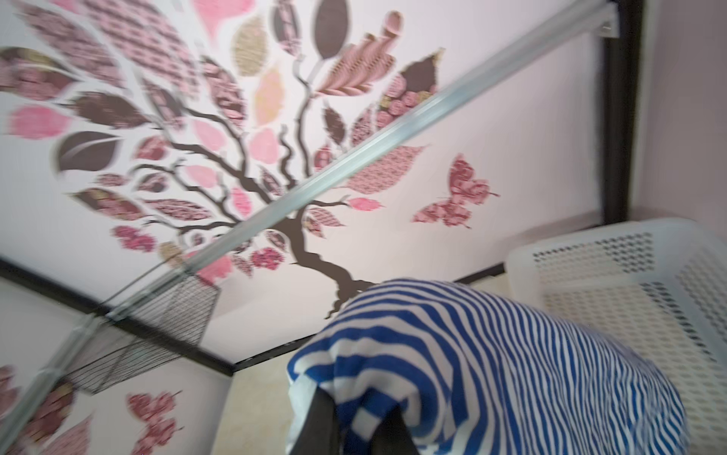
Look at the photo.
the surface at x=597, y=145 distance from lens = 46.4 centimetres.
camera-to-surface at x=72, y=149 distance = 43.6 centimetres.
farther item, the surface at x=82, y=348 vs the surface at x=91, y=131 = The surface at x=82, y=348.
